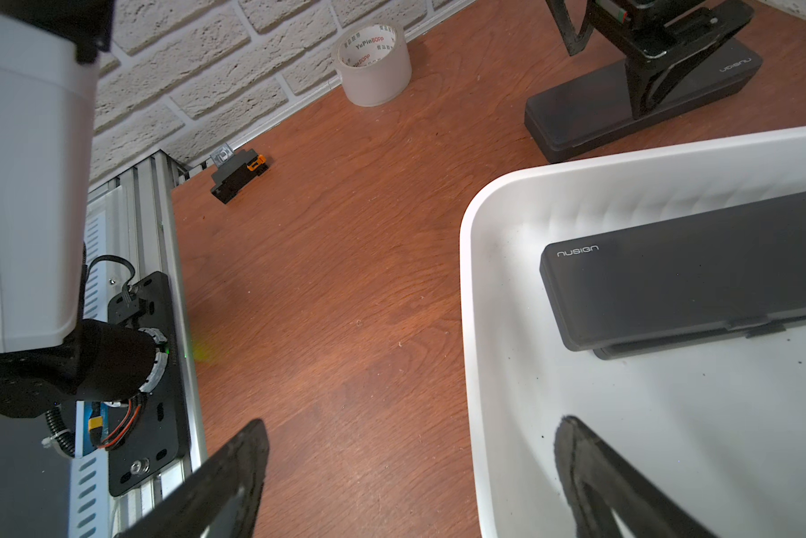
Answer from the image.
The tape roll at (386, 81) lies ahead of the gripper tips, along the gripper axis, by 38 centimetres.
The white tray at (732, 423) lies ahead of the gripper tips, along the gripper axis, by 7 centimetres.
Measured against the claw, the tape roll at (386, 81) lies left.
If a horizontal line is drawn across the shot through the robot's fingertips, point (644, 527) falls below it.
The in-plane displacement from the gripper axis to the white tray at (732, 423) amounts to 20 centimetres to the right and 8 centimetres down.
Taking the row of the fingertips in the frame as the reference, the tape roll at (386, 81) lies above it.
